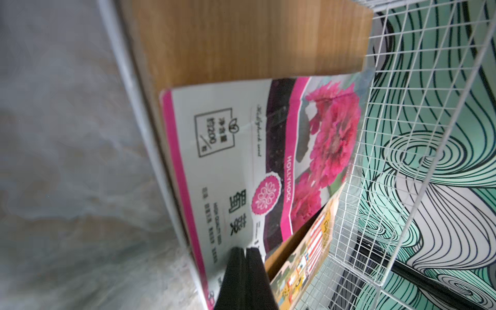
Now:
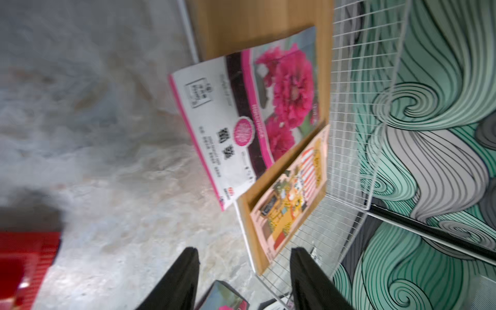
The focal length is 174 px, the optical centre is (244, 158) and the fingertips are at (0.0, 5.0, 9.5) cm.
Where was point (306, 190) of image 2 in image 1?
[310, 263]
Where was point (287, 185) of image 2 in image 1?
[289, 272]
